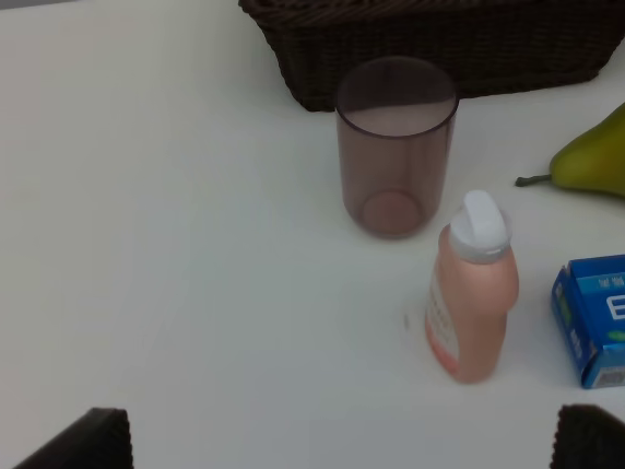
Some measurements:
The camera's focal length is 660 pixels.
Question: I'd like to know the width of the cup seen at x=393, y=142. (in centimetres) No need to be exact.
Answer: 5 centimetres

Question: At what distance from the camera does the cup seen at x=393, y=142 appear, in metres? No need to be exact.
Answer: 0.29 metres

